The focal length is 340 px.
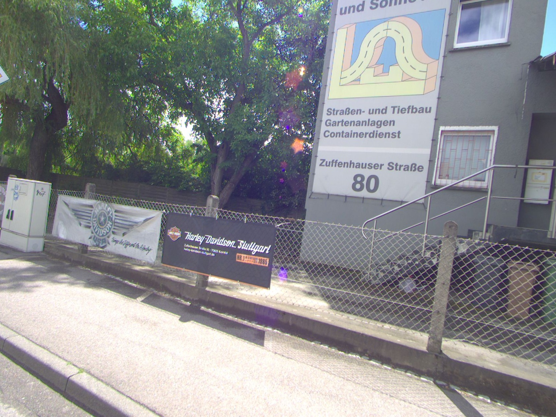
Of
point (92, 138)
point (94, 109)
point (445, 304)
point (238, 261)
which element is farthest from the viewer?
point (92, 138)

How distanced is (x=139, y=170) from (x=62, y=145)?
4388 millimetres

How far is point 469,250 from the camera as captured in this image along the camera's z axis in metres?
3.30

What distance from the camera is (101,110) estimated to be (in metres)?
16.8

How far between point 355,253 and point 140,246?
18.4 ft

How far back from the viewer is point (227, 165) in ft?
52.2

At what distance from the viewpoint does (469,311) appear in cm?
579

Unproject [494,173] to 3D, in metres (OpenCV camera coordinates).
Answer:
(4.88, -0.74, 7.75)

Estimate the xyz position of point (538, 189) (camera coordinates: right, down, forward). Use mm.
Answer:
(5755, -394, 7617)

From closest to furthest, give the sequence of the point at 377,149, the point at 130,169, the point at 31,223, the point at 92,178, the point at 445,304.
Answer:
the point at 445,304
the point at 31,223
the point at 377,149
the point at 92,178
the point at 130,169

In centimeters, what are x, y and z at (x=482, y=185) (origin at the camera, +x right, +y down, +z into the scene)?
(469, -52, 792)

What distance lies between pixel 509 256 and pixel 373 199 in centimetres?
322

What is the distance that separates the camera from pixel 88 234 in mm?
6266

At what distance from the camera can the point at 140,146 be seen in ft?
76.7

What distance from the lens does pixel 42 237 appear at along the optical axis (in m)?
6.82

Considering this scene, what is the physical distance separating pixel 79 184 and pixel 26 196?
43.5 feet

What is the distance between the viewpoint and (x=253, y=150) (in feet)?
54.1

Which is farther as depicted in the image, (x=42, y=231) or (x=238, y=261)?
(x=42, y=231)

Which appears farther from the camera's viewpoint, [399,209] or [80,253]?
[399,209]

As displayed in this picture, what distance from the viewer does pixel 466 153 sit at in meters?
8.31

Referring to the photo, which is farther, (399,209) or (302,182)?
(302,182)

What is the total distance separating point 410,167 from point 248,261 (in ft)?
18.9

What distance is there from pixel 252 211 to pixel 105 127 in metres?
8.27
